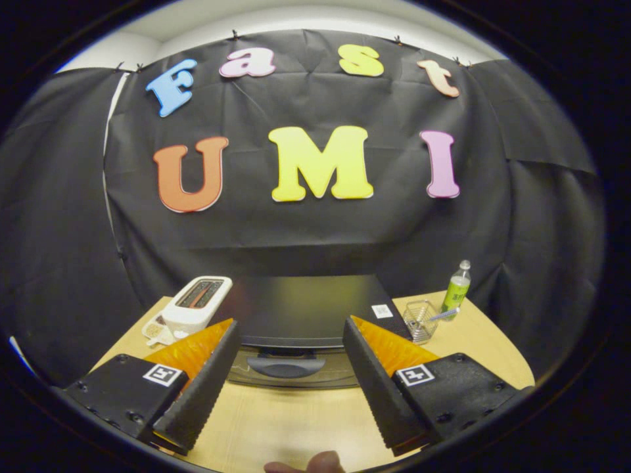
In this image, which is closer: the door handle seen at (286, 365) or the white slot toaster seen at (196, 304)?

door handle

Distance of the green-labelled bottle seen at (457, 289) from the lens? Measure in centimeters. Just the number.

46

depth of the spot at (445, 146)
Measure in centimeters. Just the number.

67

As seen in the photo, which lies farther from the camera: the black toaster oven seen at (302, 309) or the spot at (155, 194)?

spot at (155, 194)

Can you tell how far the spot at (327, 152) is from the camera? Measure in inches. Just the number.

27

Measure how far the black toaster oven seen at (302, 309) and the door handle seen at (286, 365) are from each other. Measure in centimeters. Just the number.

12

